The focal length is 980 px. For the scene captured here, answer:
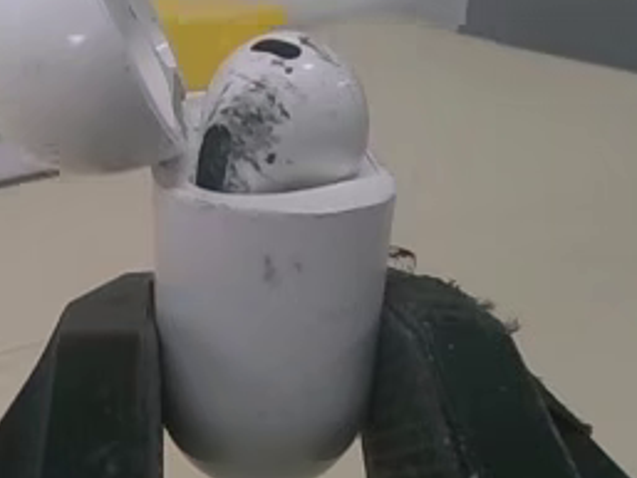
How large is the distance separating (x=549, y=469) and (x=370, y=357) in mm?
20

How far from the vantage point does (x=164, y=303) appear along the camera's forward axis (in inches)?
3.21

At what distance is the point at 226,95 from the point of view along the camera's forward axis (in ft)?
0.26

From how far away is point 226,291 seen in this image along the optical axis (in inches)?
3.03

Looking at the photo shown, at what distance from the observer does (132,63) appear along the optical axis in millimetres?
70

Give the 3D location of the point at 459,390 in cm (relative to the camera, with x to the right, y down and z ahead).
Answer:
(1.0, 1.1, 7.3)

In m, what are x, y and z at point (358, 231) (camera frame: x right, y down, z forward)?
(0.003, -0.001, 0.078)

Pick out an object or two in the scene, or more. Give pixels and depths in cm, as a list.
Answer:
- lid (60, 50): 6.9 cm
- earbud case (271, 310): 7.7 cm

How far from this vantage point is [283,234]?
7.5 centimetres

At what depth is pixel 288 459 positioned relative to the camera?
3.30 inches

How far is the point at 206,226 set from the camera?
0.249 feet

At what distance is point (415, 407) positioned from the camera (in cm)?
7.6
